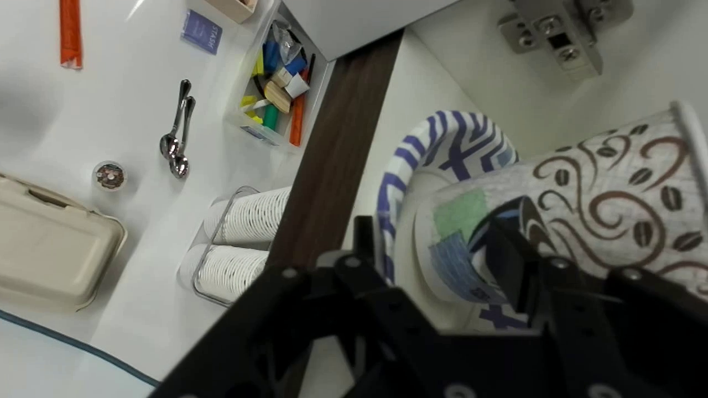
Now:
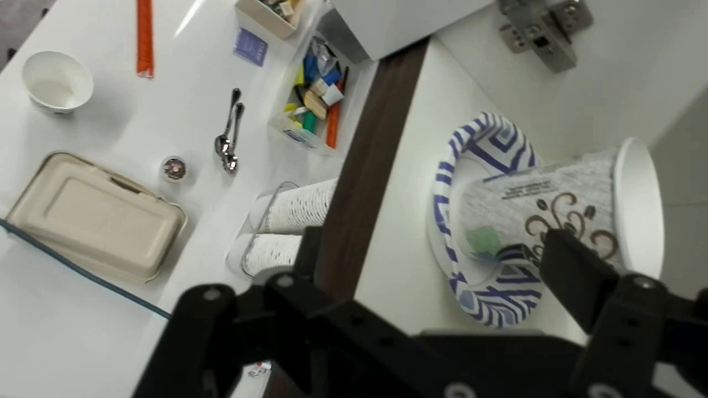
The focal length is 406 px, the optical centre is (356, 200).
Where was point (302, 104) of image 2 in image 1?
[262, 96]
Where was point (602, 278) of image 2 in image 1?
on the gripper
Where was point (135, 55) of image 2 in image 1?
[58, 41]
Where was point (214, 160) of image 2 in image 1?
[160, 163]
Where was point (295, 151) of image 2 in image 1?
[255, 149]
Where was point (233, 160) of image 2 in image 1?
[183, 162]
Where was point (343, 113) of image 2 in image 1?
[309, 106]
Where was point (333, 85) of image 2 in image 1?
[297, 75]
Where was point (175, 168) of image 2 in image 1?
[110, 175]
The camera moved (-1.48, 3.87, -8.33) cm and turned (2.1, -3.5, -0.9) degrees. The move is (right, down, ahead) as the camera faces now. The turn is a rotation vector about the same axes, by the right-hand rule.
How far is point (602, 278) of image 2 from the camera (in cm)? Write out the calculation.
Same point in image 1: it moves with the camera, so can't triangulate
Depth by eye ≈ 12.4 cm
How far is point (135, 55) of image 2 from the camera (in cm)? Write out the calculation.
Same point in image 1: (58, 41)
Lens distortion: small
With the camera's turn undone = (58, 41) rotated by (-2.1, 3.5, 0.9) degrees = (100, 60)
Parallax in x = 100 - 135 = -35 px
Pixels from centre = 100 - 356 = -256 px
Depth = (focal length * move right - pixels from centre * move ahead) / parallax = (406 * (-1.48) - (-256) * (-8.33)) / (-35) = (-600.88 - 2132.48) / (-35) = -2733.36 / (-35) = 78.1 cm
